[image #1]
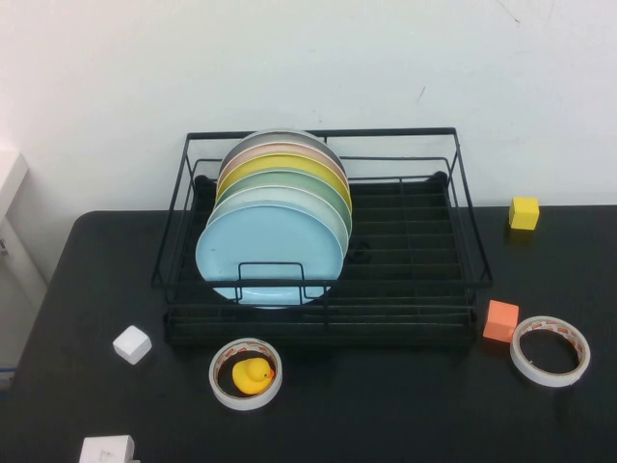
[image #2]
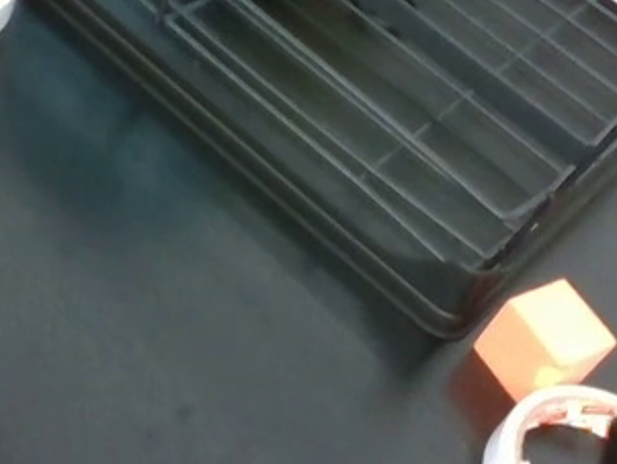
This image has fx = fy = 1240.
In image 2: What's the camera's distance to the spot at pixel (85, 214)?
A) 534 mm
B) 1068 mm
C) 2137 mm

A

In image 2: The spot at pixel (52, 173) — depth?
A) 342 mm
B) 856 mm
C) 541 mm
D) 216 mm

C

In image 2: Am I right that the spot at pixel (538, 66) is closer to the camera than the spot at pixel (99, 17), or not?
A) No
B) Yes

A

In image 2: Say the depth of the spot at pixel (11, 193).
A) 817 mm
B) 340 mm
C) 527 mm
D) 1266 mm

C

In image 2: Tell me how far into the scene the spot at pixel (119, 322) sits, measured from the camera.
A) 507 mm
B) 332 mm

A

